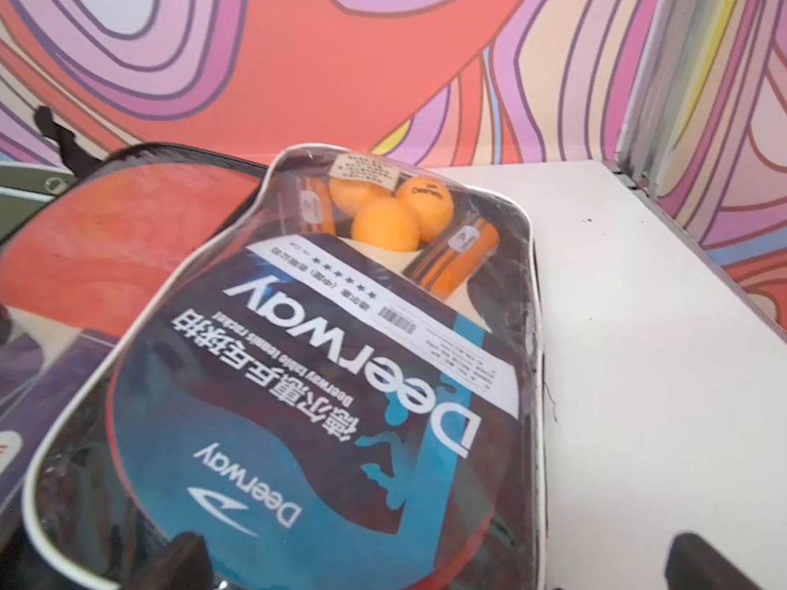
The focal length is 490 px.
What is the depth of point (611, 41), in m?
0.446
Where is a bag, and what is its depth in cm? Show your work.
Pixel: (305, 415)
Endpoints: (144, 311), (543, 531)
Apparent size = √((543 − 144)² + (531 − 311)²) = 456 px
Physical size ≈ 16.9 cm
Depth = focal length × physical size / apparent size = 490 × 16.9 / 456 = 18.2 cm
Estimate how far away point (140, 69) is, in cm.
38.9
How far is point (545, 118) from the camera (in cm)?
47.5
